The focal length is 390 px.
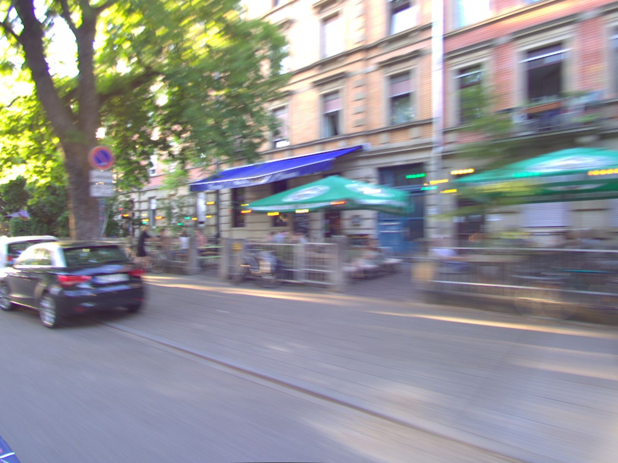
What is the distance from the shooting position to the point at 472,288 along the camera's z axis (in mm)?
8619

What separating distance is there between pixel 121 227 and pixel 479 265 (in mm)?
22349

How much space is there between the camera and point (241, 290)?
31.2 feet

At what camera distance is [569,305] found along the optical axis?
20.7 ft

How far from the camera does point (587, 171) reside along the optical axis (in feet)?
23.5

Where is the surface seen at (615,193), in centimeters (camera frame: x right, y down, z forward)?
(762, -91, 1023)

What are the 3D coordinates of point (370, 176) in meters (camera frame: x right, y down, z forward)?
(2.51, -2.19, 16.06)

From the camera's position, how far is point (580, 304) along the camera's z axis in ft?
20.2

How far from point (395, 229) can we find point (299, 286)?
733 cm

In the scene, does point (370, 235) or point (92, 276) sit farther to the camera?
point (370, 235)

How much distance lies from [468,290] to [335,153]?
9.17m

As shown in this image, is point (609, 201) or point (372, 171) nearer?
point (609, 201)

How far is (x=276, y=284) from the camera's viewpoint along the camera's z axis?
31.2 feet

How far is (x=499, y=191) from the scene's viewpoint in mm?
6869

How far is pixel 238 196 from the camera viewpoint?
21306 mm

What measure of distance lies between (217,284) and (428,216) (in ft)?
28.0

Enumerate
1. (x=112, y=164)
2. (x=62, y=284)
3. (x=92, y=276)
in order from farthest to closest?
(x=112, y=164) → (x=92, y=276) → (x=62, y=284)

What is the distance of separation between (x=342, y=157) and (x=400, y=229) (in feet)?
12.5

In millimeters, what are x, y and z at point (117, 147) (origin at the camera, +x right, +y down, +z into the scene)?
(-7923, -3354, 15373)

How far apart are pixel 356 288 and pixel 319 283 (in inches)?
35.4

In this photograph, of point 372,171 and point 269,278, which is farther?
point 372,171

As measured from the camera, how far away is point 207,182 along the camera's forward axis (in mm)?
19503

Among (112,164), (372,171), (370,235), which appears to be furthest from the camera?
(372,171)
